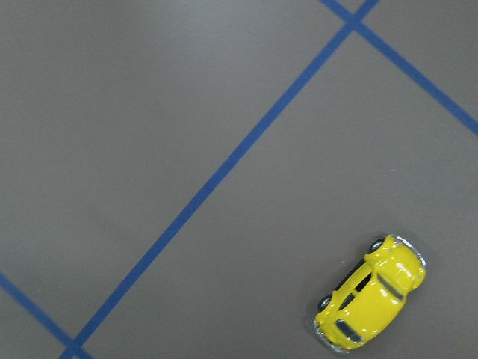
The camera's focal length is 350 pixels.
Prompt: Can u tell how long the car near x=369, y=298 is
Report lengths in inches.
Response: 4.5 inches

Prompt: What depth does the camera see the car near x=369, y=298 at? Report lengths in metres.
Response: 0.284 metres

